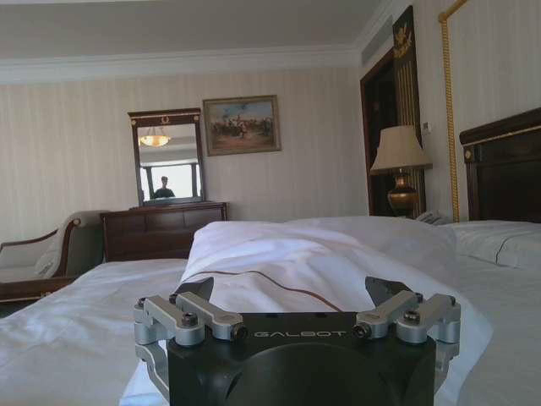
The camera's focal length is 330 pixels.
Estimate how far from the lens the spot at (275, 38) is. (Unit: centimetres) 340.7cm.
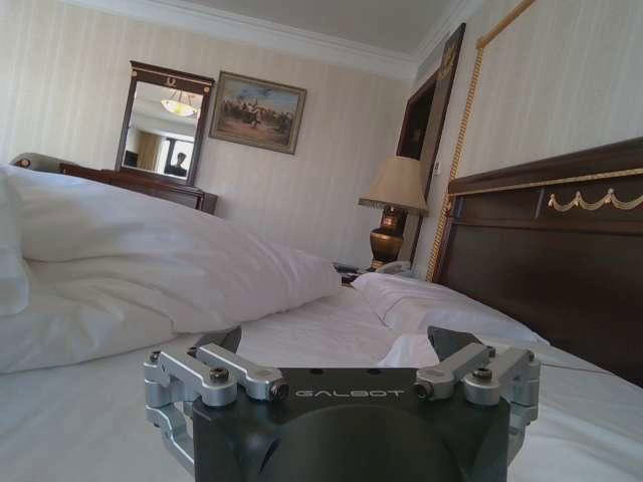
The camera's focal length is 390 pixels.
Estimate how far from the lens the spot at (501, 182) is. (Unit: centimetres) 149.5cm.
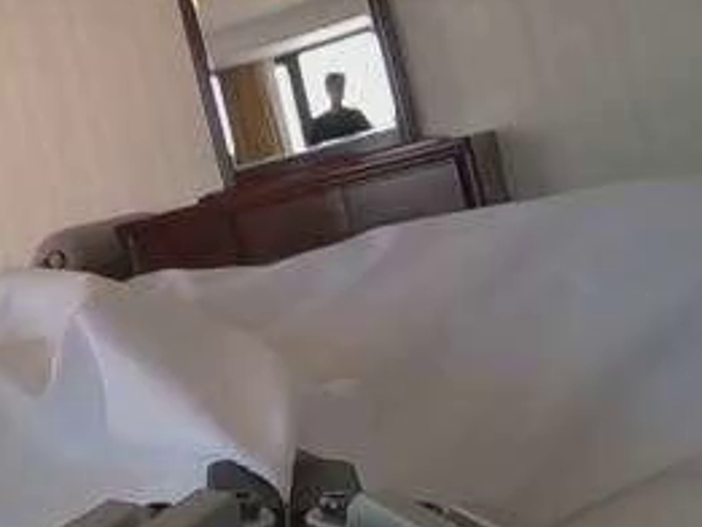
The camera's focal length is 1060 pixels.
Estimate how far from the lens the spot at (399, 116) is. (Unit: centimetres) 350.3cm.
